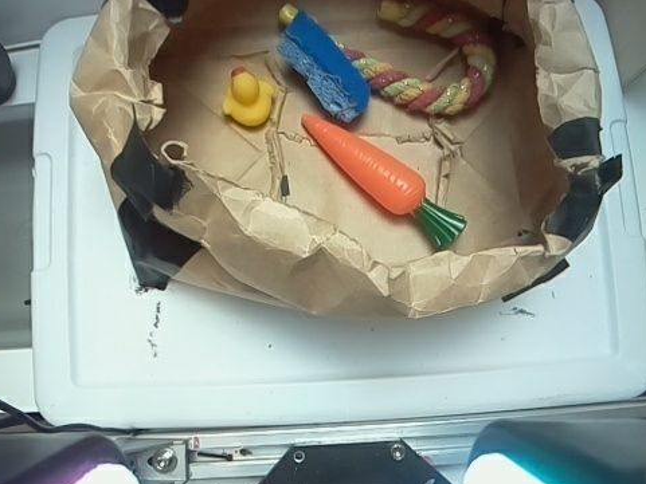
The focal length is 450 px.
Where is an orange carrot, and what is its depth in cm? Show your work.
Pixel: (371, 172)
Edge pixels: (302, 119), (458, 233)
Span in pixels = sqrt((458 - 302)**2 + (233 - 119)**2) = 193 px
Physical span ~ 12.6 cm
Distance = focal length * physical span / span in pixels = 450 * 12.6 / 193 = 29.4 cm
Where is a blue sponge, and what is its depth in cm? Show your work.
Pixel: (321, 65)
Edge pixels: (303, 76), (339, 47)
Span in pixels = sqrt((339 - 303)**2 + (76 - 47)**2) = 46 px
Physical span ~ 3.0 cm
Distance = focal length * physical span / span in pixels = 450 * 3.0 / 46 = 29.3 cm
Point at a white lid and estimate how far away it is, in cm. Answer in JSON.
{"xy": [349, 353], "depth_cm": 28.5}
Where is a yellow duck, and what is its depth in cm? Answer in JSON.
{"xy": [246, 98], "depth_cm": 28.1}
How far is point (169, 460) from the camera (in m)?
0.284
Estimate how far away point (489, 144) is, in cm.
29.1
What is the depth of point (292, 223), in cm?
17.7
